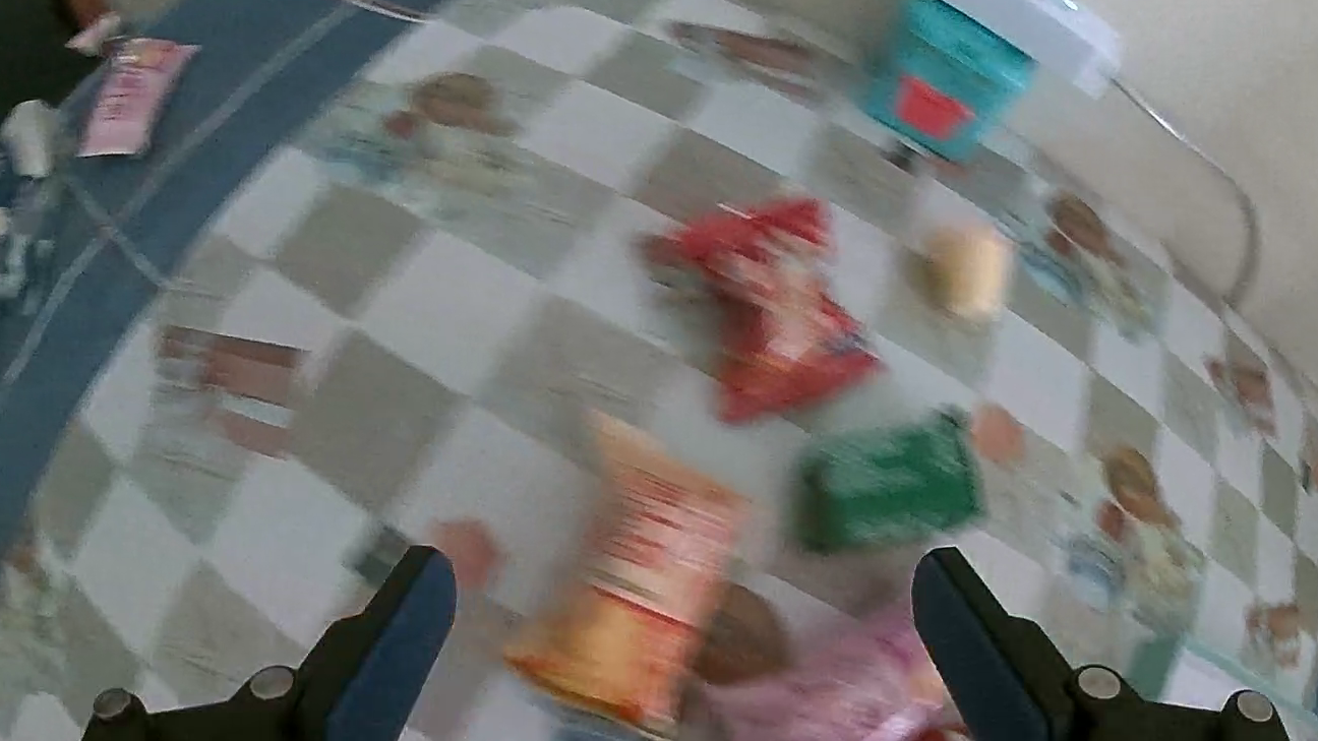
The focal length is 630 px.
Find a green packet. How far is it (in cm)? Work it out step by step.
Position in the image: (892, 490)
Endpoints: (870, 427), (897, 547)
Size in pixels = √((897 - 870)² + (547 - 427)²) = 123 px
Physical size ≈ 4.8 cm
Depth = focal length × physical size / size in pixels = 630 × 4.8 / 123 = 24.6 cm
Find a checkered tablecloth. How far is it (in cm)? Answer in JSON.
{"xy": [358, 317], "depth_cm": 24.8}
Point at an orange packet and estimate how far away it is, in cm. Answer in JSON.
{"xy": [643, 592], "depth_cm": 18.9}
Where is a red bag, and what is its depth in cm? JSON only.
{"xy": [770, 307], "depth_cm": 23.6}
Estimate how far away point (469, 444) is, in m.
0.237
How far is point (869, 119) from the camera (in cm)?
34.4
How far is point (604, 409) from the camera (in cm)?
25.1
